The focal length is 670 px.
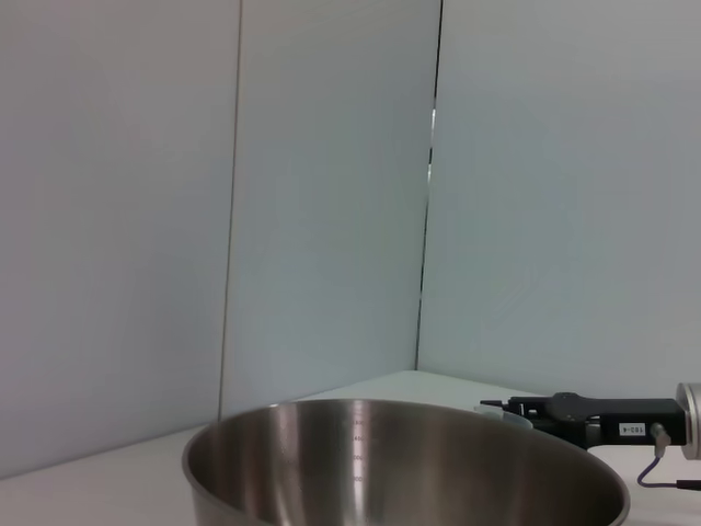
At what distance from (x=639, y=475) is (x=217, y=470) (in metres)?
0.407

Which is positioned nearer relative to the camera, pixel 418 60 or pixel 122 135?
pixel 122 135

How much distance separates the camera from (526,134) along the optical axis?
0.911 metres

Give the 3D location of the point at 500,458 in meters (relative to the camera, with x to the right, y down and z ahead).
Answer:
(0.096, 0.118, 0.409)

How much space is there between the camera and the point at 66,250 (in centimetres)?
53.4

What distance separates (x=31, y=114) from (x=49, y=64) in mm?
42

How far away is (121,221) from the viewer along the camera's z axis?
0.572 metres

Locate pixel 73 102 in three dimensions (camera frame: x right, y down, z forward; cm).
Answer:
(-21.1, -12.8, 52.7)

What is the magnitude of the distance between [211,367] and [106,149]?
0.240 metres

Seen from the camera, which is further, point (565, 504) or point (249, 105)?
point (249, 105)

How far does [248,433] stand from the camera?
397mm

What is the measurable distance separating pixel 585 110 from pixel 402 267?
0.318 meters

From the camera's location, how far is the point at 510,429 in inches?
16.19

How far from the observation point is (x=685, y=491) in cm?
57.0

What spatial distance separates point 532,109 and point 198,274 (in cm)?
52.2

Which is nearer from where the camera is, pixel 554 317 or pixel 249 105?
pixel 249 105

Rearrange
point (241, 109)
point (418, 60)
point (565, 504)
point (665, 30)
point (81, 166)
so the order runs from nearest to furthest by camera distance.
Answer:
point (565, 504), point (81, 166), point (241, 109), point (665, 30), point (418, 60)

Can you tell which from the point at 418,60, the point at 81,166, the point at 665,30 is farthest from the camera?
the point at 418,60

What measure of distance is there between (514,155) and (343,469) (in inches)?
24.25

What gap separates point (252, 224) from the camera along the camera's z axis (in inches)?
27.61

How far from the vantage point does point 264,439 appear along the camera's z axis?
0.406 meters

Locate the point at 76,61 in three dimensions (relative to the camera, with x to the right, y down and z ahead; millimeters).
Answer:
(-208, -159, 526)

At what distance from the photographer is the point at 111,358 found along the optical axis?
0.577 m
